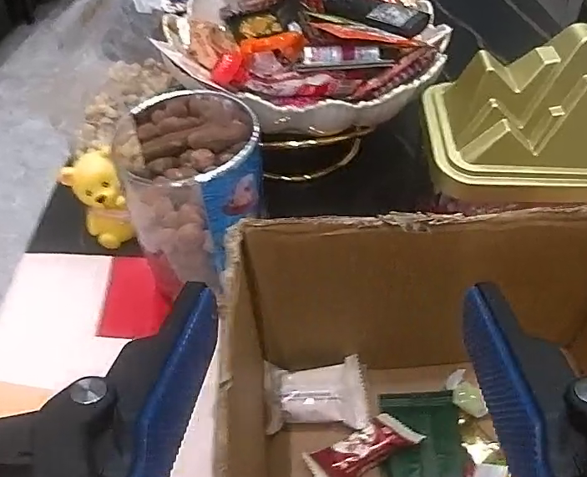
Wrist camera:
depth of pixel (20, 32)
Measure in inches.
66.8 in
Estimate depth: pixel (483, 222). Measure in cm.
24.2 cm
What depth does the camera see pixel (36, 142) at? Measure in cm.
121.1 cm
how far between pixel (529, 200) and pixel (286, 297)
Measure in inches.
7.3 in
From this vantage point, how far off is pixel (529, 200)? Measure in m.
0.332 m
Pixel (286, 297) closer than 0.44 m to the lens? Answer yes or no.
yes
